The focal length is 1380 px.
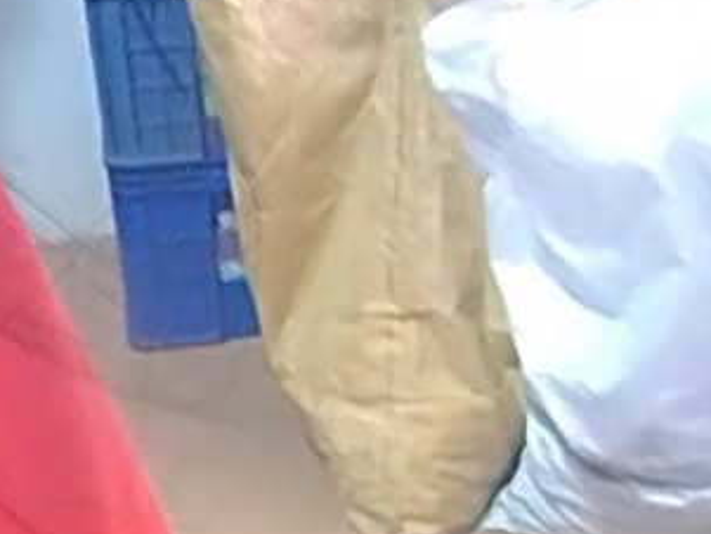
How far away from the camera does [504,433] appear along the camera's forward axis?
5.441 ft

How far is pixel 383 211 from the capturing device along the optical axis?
172.1 cm

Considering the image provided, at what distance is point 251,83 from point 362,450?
0.557 meters

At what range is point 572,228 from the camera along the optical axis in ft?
4.857

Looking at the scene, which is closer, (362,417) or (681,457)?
(681,457)

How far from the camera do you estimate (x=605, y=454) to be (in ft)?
4.837

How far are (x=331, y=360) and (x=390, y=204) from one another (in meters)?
0.205

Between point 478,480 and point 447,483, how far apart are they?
40 mm

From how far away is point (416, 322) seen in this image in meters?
1.638

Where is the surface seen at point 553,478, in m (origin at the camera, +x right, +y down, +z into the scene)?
(0.227, 0.241, 1.559)

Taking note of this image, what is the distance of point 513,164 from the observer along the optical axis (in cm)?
148.6

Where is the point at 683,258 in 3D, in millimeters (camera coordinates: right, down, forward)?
(327, -8, 1375)

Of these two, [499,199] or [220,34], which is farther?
[220,34]

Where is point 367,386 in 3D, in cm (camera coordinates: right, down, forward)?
(1.4, 14.4, 166.8)

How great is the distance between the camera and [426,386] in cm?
166.2

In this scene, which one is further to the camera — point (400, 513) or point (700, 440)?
point (400, 513)

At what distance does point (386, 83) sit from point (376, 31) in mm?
67

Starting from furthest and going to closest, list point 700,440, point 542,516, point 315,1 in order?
point 315,1
point 542,516
point 700,440

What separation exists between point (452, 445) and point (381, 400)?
0.341 feet

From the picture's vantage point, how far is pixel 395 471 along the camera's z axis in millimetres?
1661

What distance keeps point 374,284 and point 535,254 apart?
0.299m

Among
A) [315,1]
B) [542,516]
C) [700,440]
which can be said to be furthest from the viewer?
[315,1]

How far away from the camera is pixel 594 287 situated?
4.802ft
